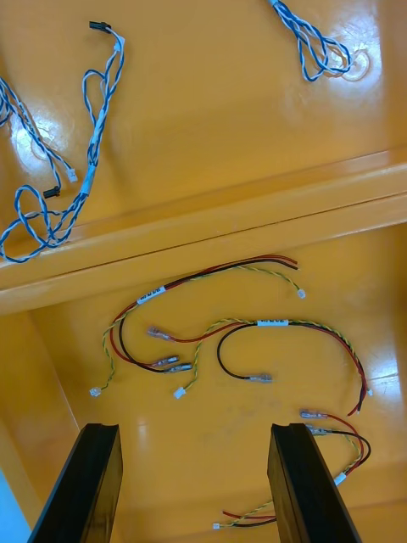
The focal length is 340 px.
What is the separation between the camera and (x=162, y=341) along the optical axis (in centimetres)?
25.9

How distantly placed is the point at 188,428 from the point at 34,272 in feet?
0.608

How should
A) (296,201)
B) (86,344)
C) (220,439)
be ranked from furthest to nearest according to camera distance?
(220,439) > (86,344) > (296,201)

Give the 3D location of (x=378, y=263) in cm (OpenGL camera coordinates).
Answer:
(13.3, 0.6, -24.2)

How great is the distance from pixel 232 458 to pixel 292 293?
15.7 cm

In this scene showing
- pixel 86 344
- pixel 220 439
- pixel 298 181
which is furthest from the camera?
pixel 220 439

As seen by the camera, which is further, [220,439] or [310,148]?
[220,439]

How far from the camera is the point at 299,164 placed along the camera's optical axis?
224 mm

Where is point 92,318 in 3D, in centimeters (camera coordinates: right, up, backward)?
(-7.9, -3.6, -25.5)

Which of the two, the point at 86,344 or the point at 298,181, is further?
the point at 86,344

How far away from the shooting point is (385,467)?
29.1cm

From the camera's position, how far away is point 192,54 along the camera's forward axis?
0.676ft

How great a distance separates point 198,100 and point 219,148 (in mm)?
32

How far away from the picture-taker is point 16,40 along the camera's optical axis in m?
0.204

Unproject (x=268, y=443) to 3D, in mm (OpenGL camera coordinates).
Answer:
(62, -147, -285)

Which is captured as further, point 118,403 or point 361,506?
point 361,506

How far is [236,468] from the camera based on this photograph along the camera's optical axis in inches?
11.52

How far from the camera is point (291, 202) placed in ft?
0.555

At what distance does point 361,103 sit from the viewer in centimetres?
21.4

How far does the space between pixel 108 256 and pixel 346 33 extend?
19.7 cm

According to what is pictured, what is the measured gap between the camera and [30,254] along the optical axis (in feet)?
0.567

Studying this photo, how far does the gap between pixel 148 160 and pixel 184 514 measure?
0.312 meters

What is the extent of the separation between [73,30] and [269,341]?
24.7 cm
